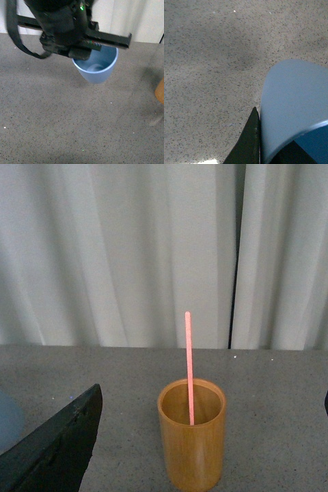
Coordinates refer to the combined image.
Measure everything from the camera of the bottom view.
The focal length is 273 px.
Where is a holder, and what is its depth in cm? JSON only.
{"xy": [191, 444], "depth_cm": 30.0}
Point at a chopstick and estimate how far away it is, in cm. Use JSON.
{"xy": [189, 368], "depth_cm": 34.8}
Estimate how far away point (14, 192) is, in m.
0.496
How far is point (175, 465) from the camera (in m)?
0.332
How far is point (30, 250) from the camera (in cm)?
55.5
